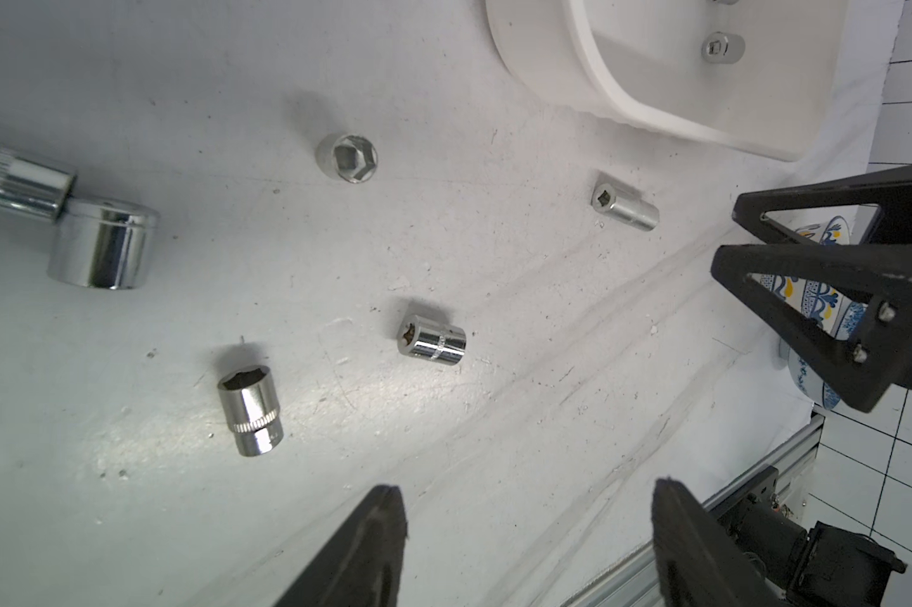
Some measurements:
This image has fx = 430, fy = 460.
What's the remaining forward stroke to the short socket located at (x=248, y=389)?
Estimated 4.5 cm.

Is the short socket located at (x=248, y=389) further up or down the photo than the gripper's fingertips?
The short socket located at (x=248, y=389) is further up in the photo.

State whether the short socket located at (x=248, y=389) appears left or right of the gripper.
I'm going with left.

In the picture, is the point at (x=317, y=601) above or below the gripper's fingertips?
In the picture, the point at (x=317, y=601) is below the gripper's fingertips.

